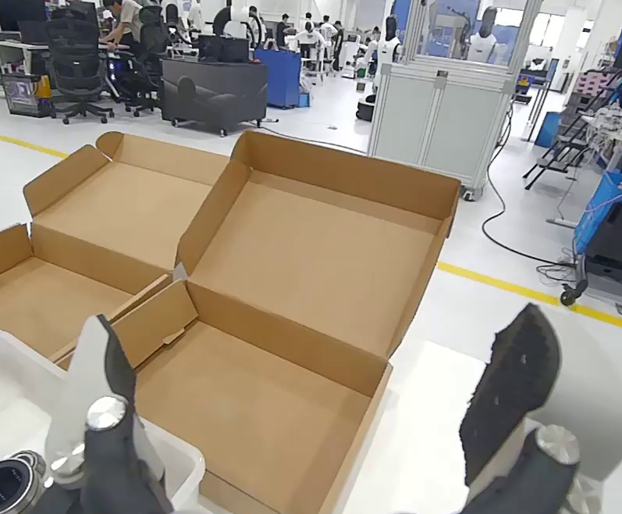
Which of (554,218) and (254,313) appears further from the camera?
(554,218)

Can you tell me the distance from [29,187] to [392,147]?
9.143ft

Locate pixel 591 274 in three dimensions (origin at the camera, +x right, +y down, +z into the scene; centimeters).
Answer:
(156.3, 9.3, 202.6)

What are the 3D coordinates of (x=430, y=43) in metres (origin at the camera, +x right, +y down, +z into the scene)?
(0.867, -1.566, 2.847)

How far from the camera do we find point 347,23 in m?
5.693

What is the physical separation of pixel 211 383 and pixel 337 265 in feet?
0.726

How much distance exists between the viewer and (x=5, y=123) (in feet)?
10.772

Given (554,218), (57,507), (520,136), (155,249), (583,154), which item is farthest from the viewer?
(520,136)

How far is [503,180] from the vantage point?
11.179ft

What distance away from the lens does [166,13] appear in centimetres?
350.6

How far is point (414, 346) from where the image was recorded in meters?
0.544

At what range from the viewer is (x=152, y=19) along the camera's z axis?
11.544 feet

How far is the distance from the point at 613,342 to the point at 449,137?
6.068 feet

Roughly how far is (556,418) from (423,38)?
123.57 inches

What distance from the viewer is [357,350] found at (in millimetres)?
440

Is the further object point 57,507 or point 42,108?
point 42,108

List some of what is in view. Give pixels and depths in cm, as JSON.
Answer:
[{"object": "big bearing", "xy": [1, 487], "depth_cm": 28.7}]

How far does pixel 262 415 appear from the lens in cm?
42.9
